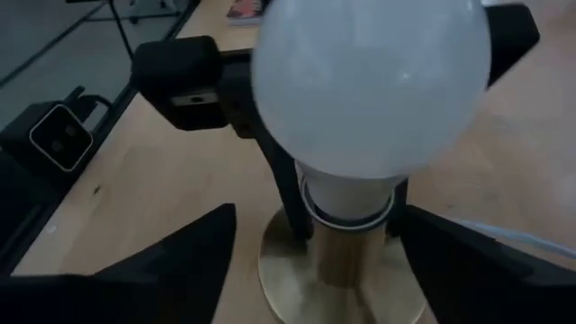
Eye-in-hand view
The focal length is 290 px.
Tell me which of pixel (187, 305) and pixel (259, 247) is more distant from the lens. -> pixel (259, 247)
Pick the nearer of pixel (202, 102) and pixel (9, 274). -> pixel (202, 102)
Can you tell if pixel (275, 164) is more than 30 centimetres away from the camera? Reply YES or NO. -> NO
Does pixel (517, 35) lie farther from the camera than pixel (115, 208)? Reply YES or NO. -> NO
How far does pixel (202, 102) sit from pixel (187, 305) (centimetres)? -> 10.8 centimetres
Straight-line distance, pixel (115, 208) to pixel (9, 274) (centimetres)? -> 7.3 centimetres
